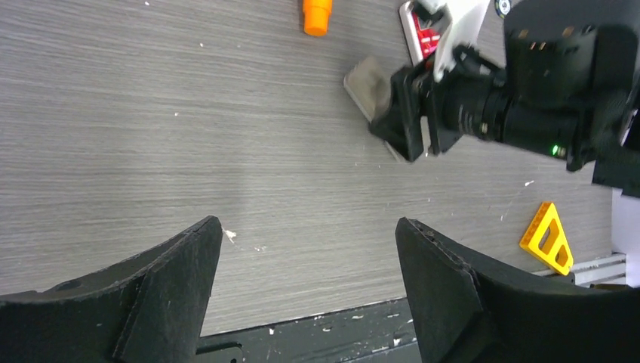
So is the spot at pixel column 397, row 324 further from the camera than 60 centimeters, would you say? No.
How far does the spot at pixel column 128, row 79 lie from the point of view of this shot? 28.9 centimeters.
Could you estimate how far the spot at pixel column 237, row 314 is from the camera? 33.5 centimeters.
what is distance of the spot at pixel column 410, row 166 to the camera 43.2 centimeters.
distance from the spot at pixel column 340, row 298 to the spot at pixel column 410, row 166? 19.1 centimeters.
